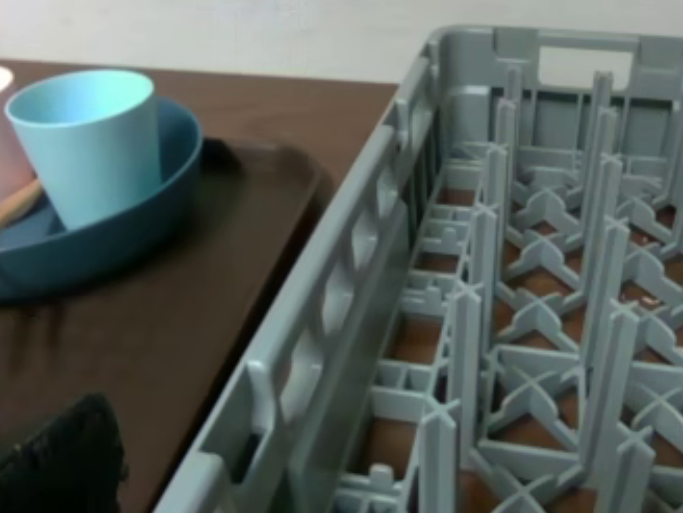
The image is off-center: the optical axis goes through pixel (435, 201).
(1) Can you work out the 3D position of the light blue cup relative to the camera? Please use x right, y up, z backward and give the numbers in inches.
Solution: (-7.4, 1.0, -13.9)
